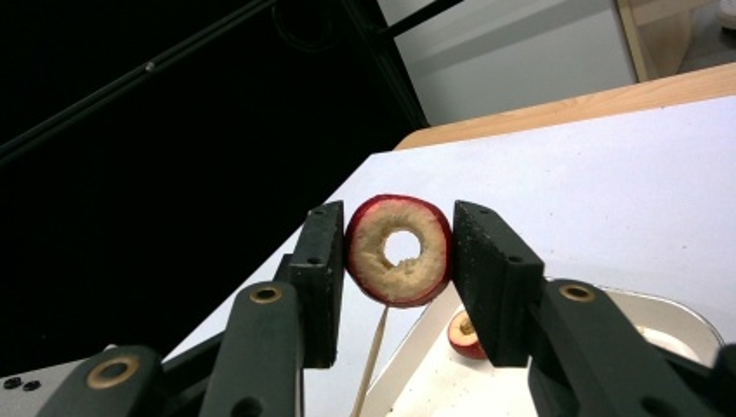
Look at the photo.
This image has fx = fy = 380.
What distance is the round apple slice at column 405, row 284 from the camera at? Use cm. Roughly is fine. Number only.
8
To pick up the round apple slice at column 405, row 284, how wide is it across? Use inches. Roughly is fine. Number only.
1
